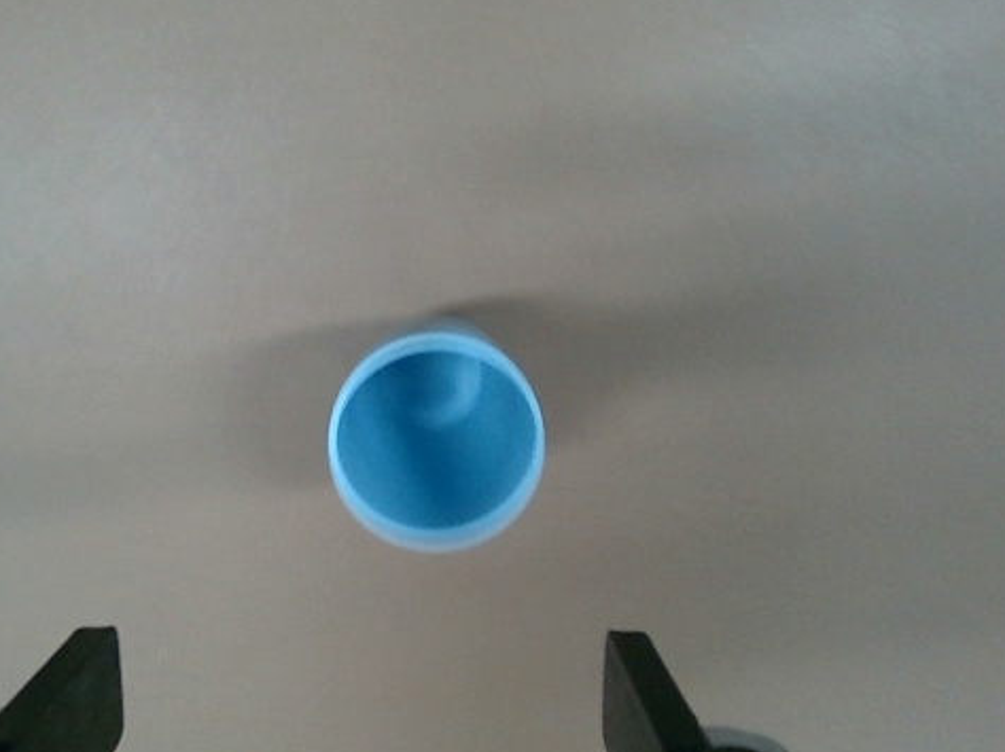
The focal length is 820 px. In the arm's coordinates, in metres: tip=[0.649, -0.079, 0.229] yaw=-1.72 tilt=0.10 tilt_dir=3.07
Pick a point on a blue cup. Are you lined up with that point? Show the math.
Blue cup: pixel (437, 422)
Going straight down, the gripper lands at: (387, 415)
Gap right in the image ≈ 0.023 m
Gap up in the image ≈ -0.008 m
Image right, in the arm's axes = (cos(yaw), sin(yaw)) = (cos(-1.72), sin(-1.72)) = (-0.149, -0.989)
Image up, in the arm's axes = (-sin(yaw), cos(yaw)) = (0.989, -0.149)
Move = gap right × image right + gap up × image up = 0.023 × (-0.149, -0.989) + (-0.008) × (0.989, -0.149) = (-0.011, -0.022) m
Goal = tip + move = (0.649, -0.079) + (-0.011, -0.022) = (0.638, -0.101) m
Length of the move = √((-0.011)² + (-0.022)²) = 0.025 m
Lined up (within 0.02 m)? 0.025 ≥ 0.02, so no
